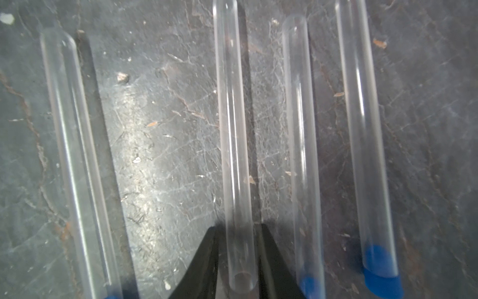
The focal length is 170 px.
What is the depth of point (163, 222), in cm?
9.9
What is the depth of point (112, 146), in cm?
9.8
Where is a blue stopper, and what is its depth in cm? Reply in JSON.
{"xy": [384, 283], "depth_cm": 9.0}
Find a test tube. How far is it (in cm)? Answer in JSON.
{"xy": [239, 231], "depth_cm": 9.7}
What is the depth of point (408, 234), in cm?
10.3
